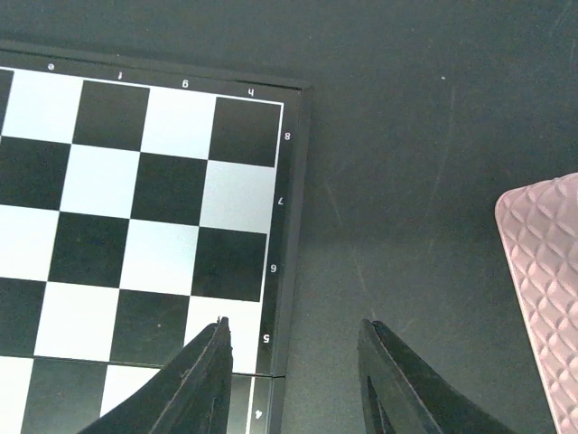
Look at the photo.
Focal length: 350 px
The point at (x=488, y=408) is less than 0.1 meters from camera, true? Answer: no
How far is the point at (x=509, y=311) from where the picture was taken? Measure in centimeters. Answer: 19 centimeters
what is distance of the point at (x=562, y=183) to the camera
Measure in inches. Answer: 6 inches
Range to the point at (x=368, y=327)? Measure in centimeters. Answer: 9 centimeters
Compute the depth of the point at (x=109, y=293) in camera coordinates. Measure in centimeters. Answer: 16 centimeters
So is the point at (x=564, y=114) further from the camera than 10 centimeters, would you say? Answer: yes
